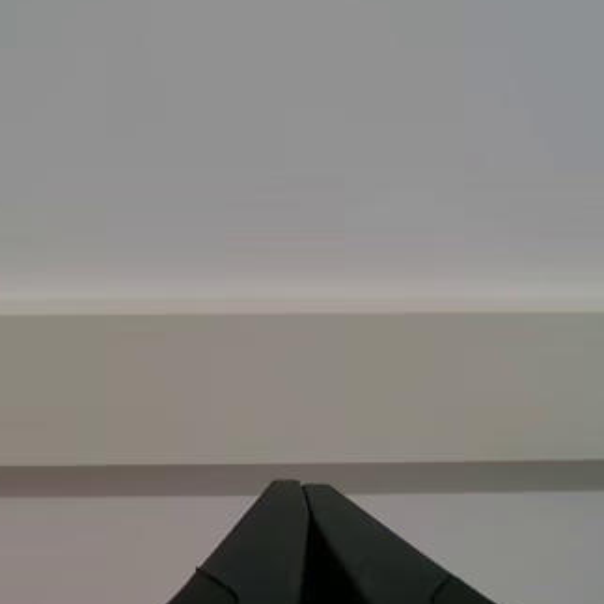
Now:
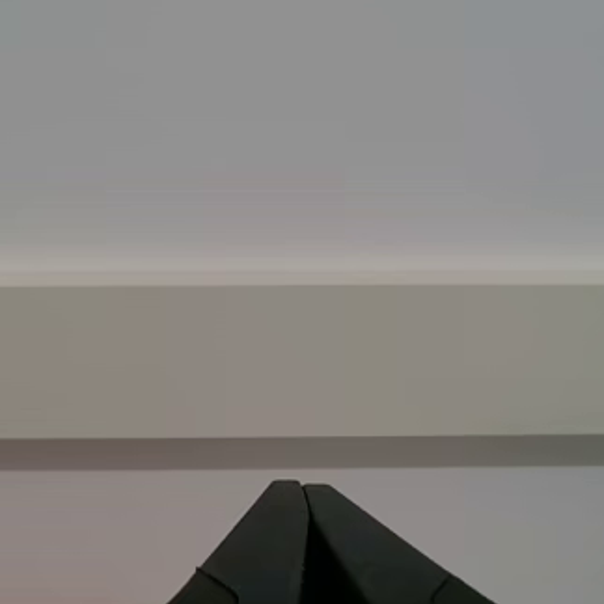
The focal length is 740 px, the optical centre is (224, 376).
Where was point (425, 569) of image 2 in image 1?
on the gripper
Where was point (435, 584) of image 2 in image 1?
on the gripper
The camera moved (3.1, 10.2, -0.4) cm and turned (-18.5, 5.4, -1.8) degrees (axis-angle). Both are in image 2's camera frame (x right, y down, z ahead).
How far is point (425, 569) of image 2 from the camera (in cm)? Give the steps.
In image 1: it moves with the camera, so can't triangulate
Estimated depth ≈ 7.4 cm
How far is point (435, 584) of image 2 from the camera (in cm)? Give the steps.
In image 1: it moves with the camera, so can't triangulate
Estimated depth ≈ 7.0 cm
